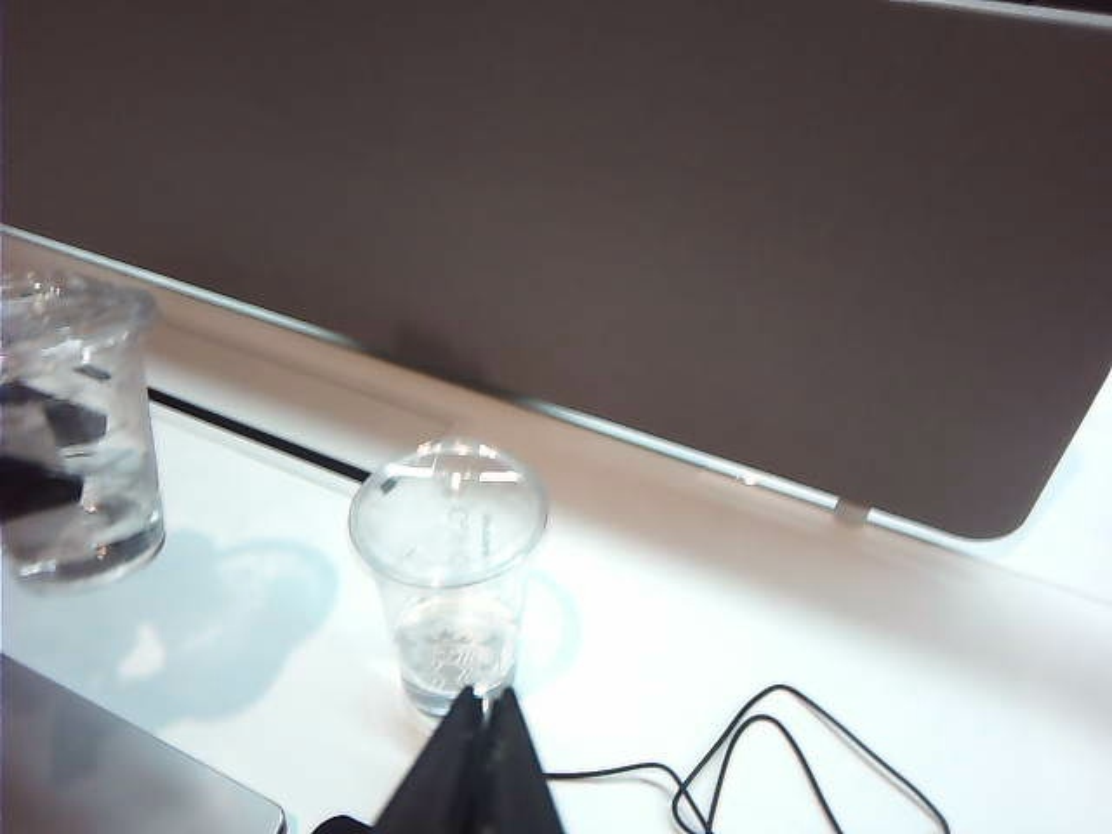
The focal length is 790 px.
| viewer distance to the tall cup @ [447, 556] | 36 cm |
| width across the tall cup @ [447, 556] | 8 cm |
